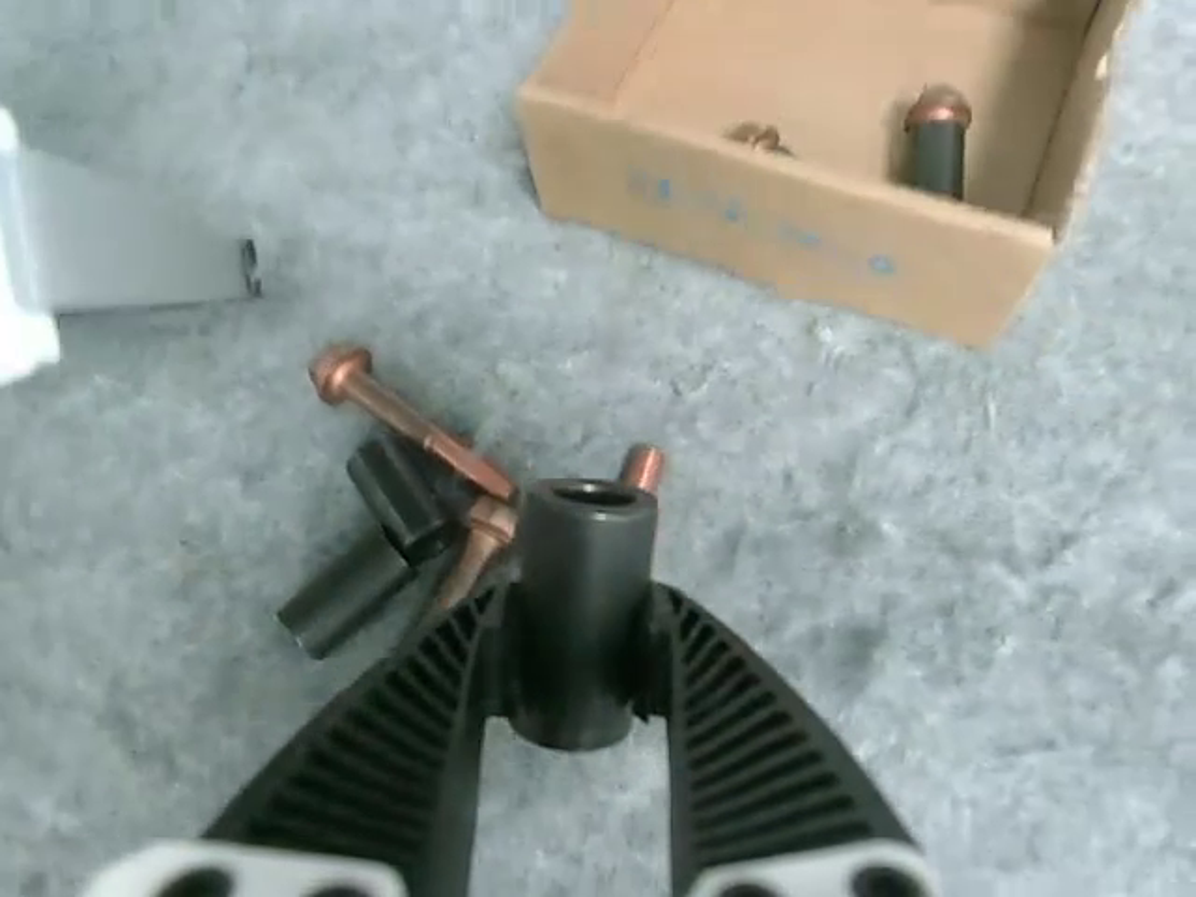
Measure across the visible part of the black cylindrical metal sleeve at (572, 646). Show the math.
Actual size ≈ 3.9 cm
Opposite edges: (559, 747), (594, 480)
Size in the image = √((594 - 559)² + (747 - 480)²) = 269 px
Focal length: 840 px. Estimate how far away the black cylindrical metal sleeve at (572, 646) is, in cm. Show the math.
Depth = focal length · actual size / size in the image = 840 · 3.9 / 269 = 12.2 cm
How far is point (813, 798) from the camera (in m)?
0.084
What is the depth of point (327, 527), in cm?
24.2
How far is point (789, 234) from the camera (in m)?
0.240
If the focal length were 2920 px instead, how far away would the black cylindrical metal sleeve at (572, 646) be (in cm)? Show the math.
Depth = focal length · actual size / size in the image = 2920 · 3.9 / 269 = 42.3 cm
